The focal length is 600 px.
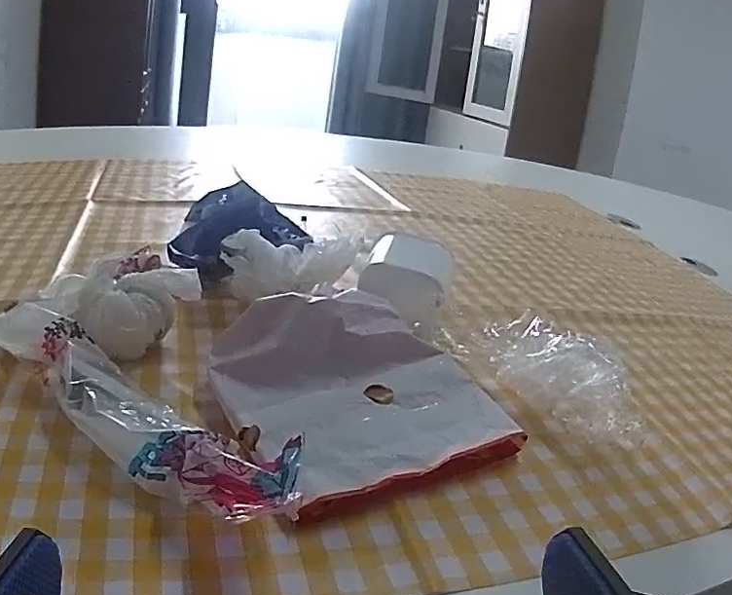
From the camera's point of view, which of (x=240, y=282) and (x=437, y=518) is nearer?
(x=437, y=518)

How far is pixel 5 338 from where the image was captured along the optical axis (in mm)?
304

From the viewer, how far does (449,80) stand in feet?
10.427

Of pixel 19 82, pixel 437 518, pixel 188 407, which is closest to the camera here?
pixel 437 518

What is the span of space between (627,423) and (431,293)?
145 millimetres

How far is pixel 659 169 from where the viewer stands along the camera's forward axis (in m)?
2.541

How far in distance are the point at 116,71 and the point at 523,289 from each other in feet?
7.364

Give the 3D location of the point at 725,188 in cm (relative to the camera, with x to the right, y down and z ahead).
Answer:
(185.8, -61.2, 266.7)

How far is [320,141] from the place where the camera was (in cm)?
115.9

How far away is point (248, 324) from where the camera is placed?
31.6cm

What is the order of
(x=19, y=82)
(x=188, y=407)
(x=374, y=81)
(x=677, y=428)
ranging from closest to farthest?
(x=188, y=407) < (x=677, y=428) < (x=19, y=82) < (x=374, y=81)

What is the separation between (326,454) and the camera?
0.257 meters

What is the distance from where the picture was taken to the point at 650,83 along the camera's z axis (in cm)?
236.9

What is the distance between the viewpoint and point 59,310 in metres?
0.317

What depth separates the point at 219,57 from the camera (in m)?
3.436

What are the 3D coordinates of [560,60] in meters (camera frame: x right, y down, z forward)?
(0.906, -1.103, 2.524)

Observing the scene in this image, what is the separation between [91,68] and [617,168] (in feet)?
7.496

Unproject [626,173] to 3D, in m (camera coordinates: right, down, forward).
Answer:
(1.183, -0.583, 2.512)

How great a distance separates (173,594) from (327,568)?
0.194 feet

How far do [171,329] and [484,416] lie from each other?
0.194 metres

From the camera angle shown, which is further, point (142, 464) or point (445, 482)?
point (445, 482)

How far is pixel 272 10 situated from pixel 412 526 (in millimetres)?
3720
